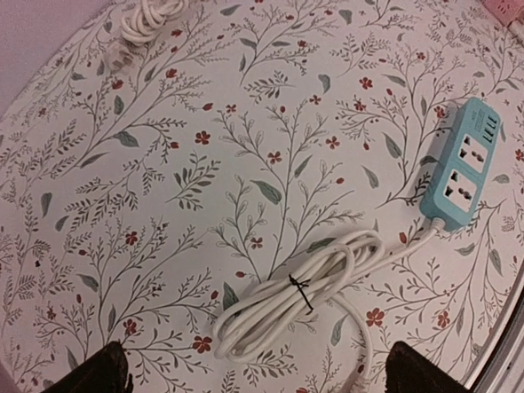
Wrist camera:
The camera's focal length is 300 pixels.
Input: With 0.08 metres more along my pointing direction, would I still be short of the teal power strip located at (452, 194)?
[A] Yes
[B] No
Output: A
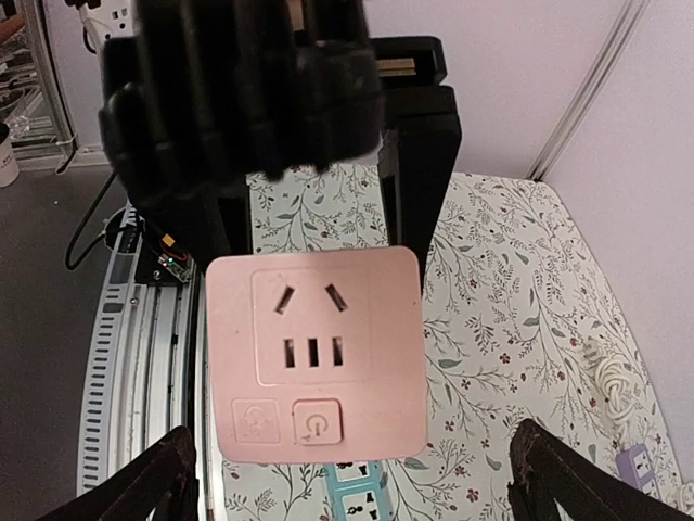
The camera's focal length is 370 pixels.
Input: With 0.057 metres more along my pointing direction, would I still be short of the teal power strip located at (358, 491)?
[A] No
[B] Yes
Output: B
